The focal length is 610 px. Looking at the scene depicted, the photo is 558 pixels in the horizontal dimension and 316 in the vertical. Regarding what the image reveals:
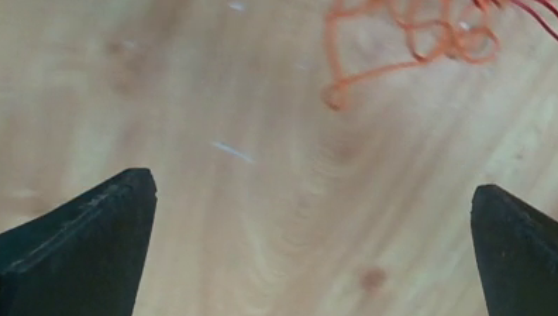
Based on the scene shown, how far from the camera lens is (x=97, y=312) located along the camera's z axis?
0.119 meters

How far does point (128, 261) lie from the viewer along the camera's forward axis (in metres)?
0.137

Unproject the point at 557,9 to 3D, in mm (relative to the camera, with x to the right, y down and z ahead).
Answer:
(127, -68, 266)

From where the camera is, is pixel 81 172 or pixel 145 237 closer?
pixel 145 237

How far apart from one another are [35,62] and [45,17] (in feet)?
0.072

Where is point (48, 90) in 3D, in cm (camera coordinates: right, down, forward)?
(-10.5, -3.1, 28.4)

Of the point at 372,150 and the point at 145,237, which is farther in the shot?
the point at 372,150

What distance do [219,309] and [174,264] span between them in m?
0.037

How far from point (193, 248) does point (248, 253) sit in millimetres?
28

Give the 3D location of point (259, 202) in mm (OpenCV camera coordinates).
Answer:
(-9, 22, 310)

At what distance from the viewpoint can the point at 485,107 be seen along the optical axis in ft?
0.943

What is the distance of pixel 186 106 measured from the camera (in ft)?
0.942

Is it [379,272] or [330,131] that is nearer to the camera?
[330,131]

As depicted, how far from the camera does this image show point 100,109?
0.288 meters

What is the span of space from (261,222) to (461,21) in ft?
0.457

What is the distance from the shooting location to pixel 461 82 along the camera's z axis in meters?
0.282

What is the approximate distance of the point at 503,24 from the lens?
0.269 m

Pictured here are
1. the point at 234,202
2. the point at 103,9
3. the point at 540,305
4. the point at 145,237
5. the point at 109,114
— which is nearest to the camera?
the point at 540,305

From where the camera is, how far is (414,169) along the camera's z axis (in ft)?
0.991

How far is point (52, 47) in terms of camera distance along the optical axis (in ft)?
0.900

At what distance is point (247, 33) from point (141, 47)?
4.8 centimetres

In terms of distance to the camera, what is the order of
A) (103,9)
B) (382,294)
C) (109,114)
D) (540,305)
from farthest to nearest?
(382,294) > (109,114) > (103,9) > (540,305)
